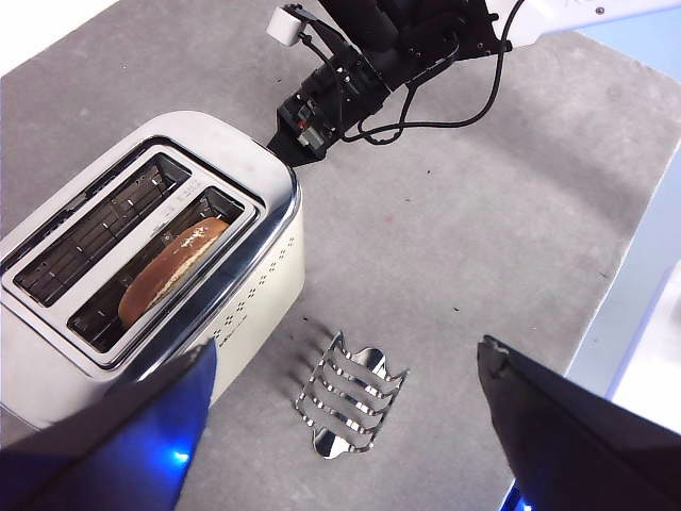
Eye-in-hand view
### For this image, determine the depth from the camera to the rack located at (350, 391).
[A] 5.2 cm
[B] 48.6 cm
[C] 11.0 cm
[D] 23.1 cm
[B]

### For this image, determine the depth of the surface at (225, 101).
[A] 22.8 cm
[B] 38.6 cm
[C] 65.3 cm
[C]

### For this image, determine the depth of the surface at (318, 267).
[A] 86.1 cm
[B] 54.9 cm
[B]

